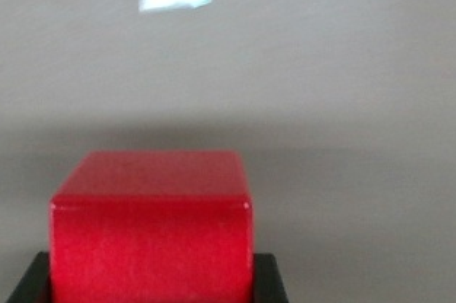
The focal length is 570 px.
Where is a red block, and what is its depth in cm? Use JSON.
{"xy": [150, 227], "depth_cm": 13.8}
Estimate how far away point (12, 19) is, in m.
0.222
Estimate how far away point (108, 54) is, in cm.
22.3
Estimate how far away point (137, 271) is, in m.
0.138
